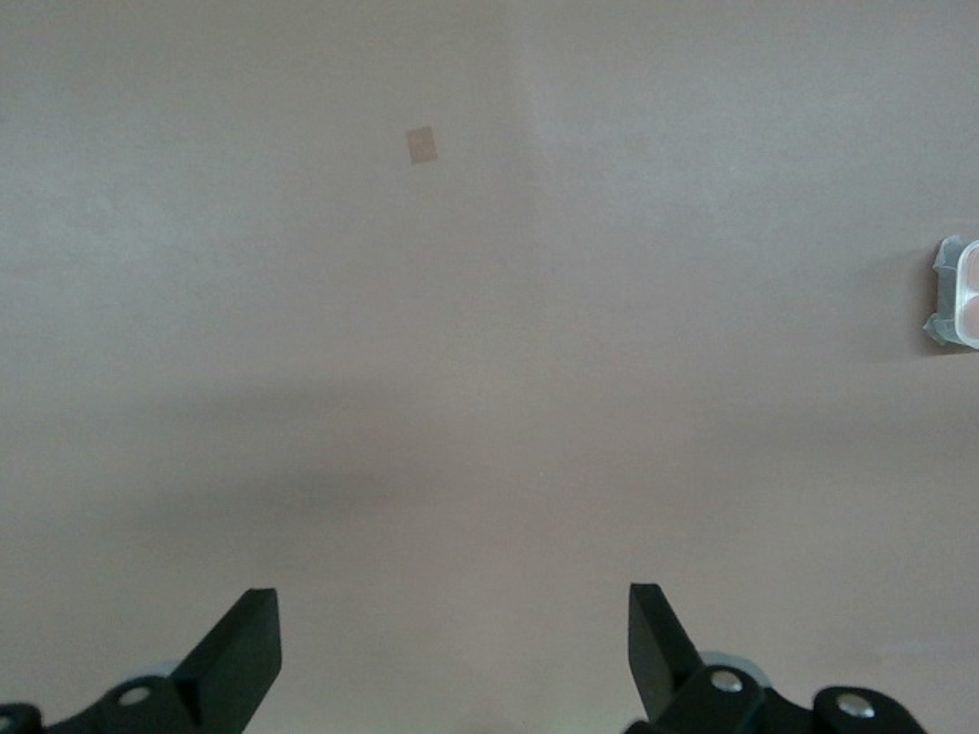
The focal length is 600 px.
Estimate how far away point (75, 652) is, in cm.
61.6
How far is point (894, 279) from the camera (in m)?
0.564
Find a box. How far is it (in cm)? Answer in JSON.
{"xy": [943, 283], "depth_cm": 55.8}
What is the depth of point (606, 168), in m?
0.543
